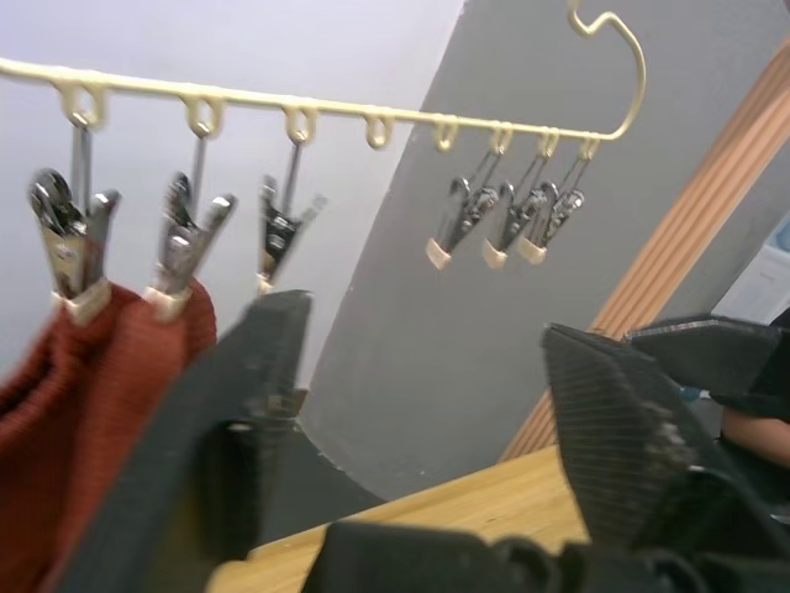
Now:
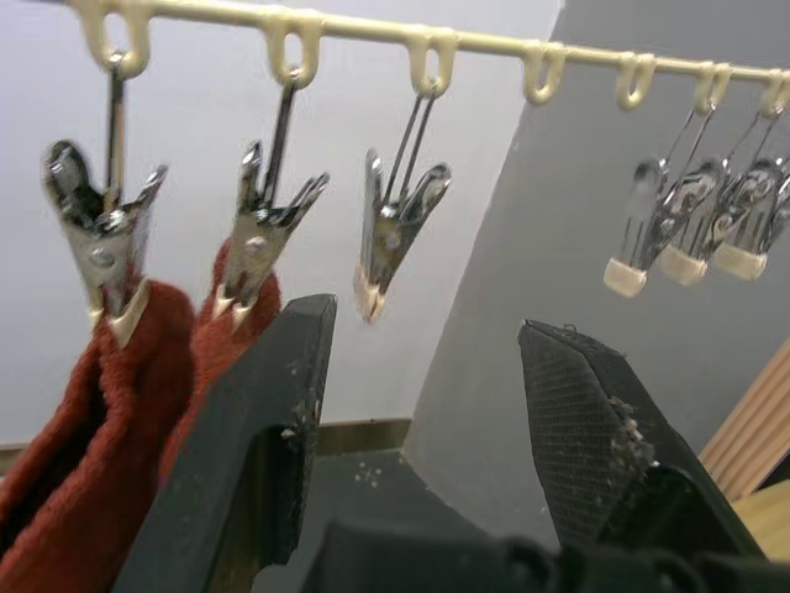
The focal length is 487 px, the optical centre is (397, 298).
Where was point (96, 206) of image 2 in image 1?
moved
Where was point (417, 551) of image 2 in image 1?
on the gripper
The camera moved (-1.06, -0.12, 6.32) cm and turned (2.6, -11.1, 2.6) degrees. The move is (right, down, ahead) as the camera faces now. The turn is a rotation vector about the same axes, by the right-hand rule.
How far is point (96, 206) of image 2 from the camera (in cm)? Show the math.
Match in image 1: it moved, so can't triangulate
Depth by eye ≈ 13.8 cm
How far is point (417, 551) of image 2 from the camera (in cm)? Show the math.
Match in image 1: it moves with the camera, so can't triangulate
Depth by eye ≈ 4.4 cm
